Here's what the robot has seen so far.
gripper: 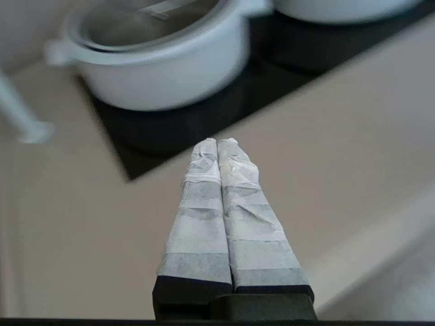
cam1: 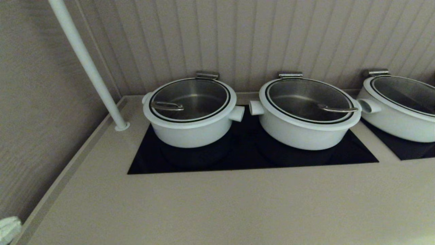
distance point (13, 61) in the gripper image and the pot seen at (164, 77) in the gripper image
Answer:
about 45.4 cm
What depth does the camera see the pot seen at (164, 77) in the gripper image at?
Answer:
about 45.2 cm
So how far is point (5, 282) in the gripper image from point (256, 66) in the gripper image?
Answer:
about 53.6 cm
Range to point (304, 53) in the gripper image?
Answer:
about 58.2 cm
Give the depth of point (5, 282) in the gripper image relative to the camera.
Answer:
about 36.1 cm
